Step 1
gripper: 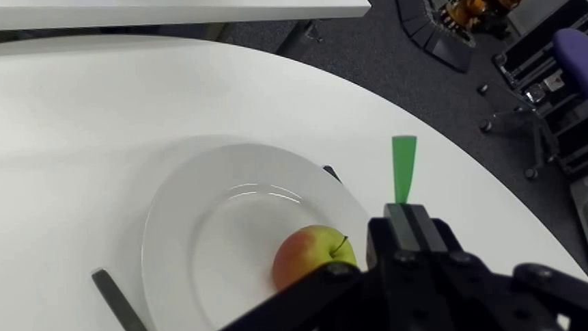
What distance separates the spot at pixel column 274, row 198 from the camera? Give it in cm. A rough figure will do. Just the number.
46
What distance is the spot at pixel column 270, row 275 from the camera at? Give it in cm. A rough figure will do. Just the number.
41
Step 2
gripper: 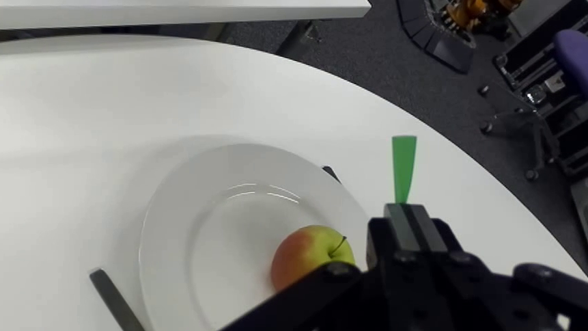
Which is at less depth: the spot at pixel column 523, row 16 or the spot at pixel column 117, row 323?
spot at pixel column 117, row 323
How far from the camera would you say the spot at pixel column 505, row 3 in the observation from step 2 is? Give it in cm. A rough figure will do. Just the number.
300
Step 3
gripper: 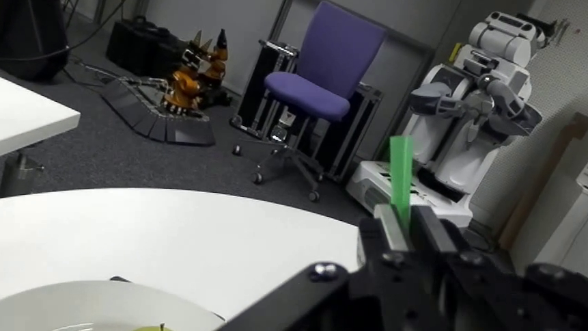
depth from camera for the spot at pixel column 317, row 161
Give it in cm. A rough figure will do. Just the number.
317
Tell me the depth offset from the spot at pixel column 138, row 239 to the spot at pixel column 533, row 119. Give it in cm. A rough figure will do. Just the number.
168
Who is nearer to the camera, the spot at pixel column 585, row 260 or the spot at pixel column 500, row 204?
spot at pixel column 585, row 260
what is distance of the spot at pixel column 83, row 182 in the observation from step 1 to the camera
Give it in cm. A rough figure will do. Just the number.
37
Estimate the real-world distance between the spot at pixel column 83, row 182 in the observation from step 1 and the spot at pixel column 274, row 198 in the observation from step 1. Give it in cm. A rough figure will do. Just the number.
17
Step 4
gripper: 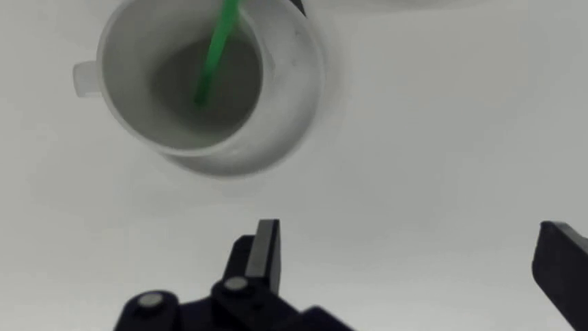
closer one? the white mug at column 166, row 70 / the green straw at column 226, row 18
green straw
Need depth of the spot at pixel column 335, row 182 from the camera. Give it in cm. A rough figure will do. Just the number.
36
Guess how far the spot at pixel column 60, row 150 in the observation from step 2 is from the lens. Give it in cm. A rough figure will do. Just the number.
38
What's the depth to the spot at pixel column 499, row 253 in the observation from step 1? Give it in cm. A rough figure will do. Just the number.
63
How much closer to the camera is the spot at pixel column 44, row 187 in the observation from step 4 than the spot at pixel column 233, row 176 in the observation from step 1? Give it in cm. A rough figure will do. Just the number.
6
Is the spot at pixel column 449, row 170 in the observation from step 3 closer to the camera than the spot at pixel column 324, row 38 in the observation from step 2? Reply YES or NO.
NO
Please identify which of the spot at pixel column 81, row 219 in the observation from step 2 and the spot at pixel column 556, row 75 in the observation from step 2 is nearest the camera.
spot at pixel column 81, row 219 in the observation from step 2
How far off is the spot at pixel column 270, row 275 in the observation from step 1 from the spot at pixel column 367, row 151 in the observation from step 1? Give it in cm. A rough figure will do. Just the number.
25
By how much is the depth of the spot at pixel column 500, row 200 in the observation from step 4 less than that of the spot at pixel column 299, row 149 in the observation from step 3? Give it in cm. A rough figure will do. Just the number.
277
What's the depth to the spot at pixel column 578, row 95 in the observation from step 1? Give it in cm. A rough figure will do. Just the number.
252
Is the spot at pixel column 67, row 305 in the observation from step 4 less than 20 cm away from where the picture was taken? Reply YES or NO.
NO
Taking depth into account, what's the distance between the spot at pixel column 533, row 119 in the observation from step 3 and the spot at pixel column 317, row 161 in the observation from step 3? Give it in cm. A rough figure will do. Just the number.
138
